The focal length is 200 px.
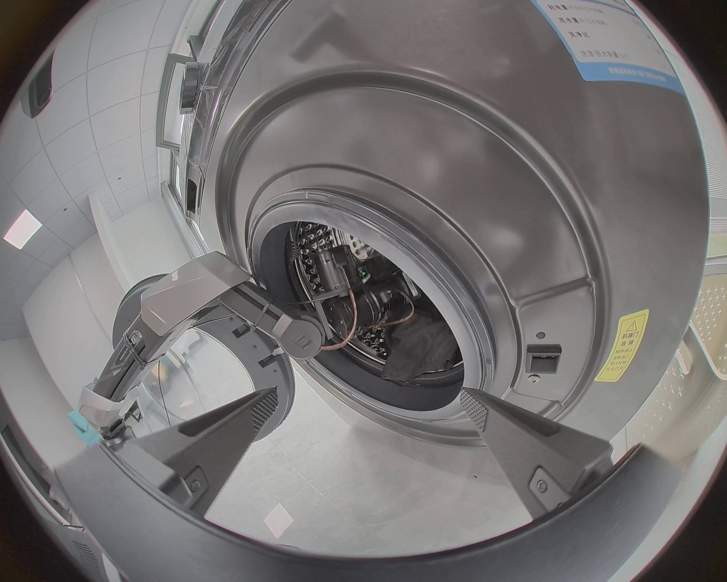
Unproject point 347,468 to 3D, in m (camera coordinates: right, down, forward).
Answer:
(-0.048, 0.542, 0.473)

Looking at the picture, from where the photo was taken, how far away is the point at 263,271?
24.7 cm

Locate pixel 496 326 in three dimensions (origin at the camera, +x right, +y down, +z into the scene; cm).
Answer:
(8.1, 2.2, 10.5)

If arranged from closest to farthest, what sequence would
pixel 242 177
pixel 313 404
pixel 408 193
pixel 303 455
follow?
pixel 408 193, pixel 242 177, pixel 303 455, pixel 313 404

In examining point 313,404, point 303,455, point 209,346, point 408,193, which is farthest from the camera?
point 313,404

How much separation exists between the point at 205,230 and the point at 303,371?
35.5 cm

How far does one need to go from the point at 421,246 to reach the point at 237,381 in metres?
0.409

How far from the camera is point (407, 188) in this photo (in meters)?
0.090

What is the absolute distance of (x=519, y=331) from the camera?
3.84 inches

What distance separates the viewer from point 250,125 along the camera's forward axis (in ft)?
0.355

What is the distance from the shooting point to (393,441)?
41.7cm

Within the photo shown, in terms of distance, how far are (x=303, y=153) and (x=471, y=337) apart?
16.1 centimetres

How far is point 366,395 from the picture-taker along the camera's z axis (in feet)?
1.032

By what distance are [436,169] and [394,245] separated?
0.047m

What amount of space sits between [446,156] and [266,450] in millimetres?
1022

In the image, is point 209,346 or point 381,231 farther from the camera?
point 209,346

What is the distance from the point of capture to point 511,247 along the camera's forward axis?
77mm

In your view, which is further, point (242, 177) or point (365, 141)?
point (242, 177)

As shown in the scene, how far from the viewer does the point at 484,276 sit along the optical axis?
0.311 feet

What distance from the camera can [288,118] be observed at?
0.093 meters

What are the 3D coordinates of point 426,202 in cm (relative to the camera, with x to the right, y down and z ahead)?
(3.1, -4.3, 9.0)

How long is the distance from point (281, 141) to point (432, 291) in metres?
0.142
